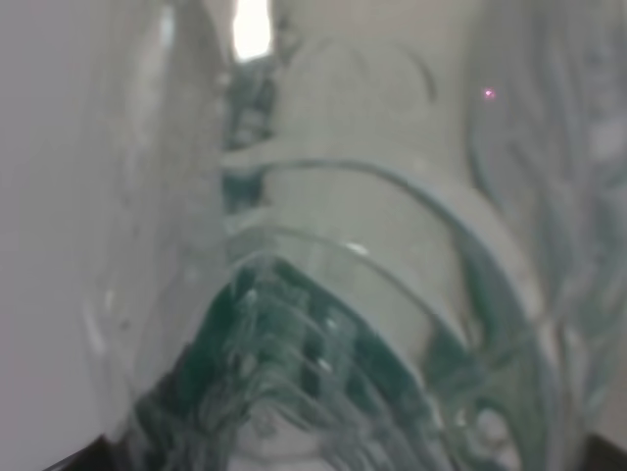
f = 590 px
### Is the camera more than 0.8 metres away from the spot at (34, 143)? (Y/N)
N

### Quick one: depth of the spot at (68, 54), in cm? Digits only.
39.0

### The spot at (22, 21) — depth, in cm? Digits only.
39.4

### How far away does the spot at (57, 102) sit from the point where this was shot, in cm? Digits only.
38.6

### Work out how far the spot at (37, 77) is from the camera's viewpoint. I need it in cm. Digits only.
38.8

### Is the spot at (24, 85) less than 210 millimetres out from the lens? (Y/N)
N

